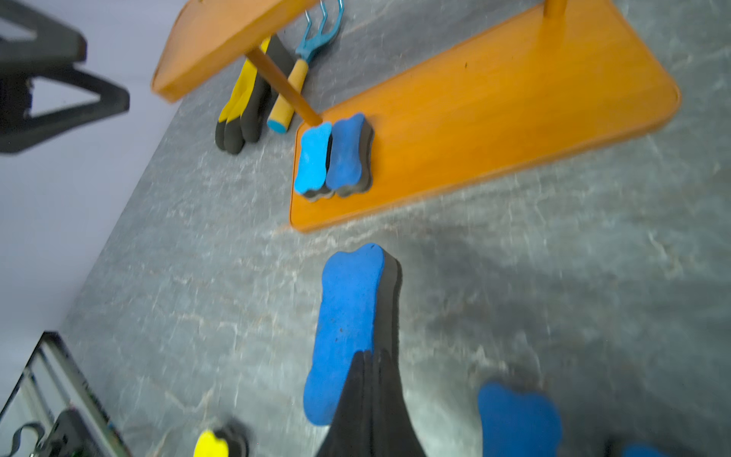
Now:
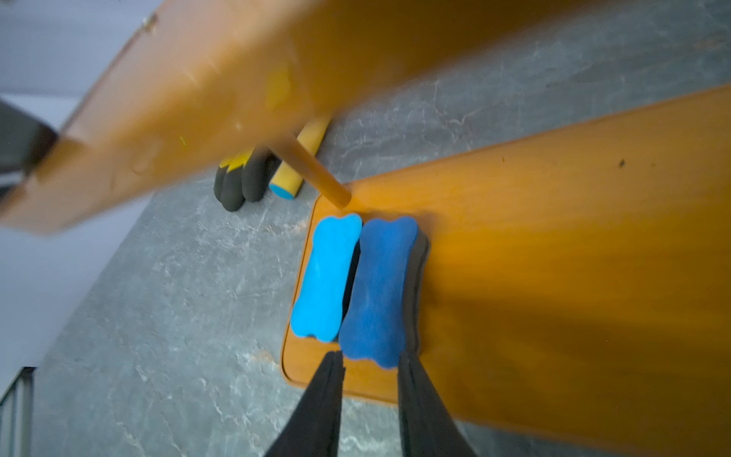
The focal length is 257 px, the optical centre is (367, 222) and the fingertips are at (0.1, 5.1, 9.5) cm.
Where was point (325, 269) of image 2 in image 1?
[311, 155]
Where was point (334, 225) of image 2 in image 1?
[314, 131]
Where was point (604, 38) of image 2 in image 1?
out of view
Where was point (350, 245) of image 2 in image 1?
[325, 138]
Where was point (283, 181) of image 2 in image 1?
[279, 116]
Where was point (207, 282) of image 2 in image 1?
[224, 206]
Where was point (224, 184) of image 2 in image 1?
[225, 133]
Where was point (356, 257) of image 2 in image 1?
[330, 142]
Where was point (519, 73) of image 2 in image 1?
[433, 21]
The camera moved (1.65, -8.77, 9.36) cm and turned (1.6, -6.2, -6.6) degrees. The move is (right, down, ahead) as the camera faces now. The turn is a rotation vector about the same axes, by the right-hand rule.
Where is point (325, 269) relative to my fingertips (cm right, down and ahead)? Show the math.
Same point in image 1: (311, 155)
Lens distortion: small, but non-square pixels can throw off triangulation
Estimated depth ≈ 15.1 cm
Right of the camera ≈ -2.5 cm
Down from the camera ≈ 2.6 cm
From the fingertips = (right, down, depth) - fingertips = (-2.5, 2.6, 15.1) - (0.1, 5.1, 9.5) = (-2.6, -2.5, 5.6) cm
Is that point where the fingertips would close? no
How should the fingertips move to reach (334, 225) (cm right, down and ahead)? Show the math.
Same point in image 1: (314, 131)
Lens distortion: small, but non-square pixels can throw off triangulation
Estimated depth ≈ 16.2 cm
Right of the camera = (x - centre x) × depth / focal length = (334 - 367) × 16.2 / 257 = -2.1 cm
Down from the camera = (y - centre y) × depth / focal length = (225 - 222) × 16.2 / 257 = 0.2 cm
From the fingertips = (right, down, depth) - fingertips = (-2.1, 0.2, 16.2) - (0.1, 5.1, 9.5) = (-2.2, -4.9, 6.7) cm
Is that point where the fingertips would close? no
